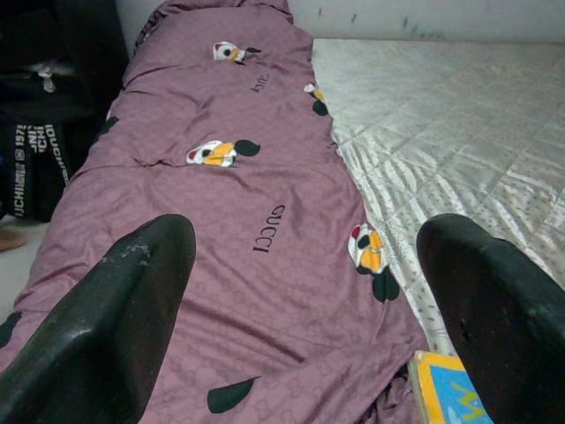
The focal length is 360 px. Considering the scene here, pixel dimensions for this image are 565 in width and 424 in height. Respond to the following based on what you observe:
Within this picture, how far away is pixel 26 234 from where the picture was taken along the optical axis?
107.2 centimetres

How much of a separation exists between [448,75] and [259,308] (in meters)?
0.959

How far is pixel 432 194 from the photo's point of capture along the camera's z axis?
638 millimetres

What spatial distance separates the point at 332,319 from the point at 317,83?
2.323 ft

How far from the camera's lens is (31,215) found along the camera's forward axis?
1038mm

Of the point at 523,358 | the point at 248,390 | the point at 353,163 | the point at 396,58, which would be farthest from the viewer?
the point at 396,58

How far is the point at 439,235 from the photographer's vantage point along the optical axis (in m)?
0.091

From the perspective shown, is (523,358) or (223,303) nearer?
(523,358)

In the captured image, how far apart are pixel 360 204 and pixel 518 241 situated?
253 millimetres

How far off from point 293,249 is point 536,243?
38.5cm

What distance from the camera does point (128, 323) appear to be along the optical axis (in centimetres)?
6.2

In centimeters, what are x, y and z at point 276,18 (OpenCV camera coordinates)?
(-2.7, -59.0, 109.3)

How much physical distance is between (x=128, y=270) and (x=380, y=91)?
0.984 m

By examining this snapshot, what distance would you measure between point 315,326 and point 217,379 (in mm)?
121

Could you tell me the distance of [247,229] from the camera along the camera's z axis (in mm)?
526

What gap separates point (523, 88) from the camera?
39.73 inches

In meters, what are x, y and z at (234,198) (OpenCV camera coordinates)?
(-0.082, -0.022, 0.575)

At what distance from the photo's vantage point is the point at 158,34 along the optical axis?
1013 millimetres

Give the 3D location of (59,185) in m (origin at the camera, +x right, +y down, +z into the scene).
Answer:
(-0.651, -0.078, 1.030)

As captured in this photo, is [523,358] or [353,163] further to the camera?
[353,163]

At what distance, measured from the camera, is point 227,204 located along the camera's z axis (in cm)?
56.4

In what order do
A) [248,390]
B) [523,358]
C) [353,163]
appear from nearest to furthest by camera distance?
[523,358], [248,390], [353,163]

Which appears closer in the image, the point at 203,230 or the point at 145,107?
the point at 203,230
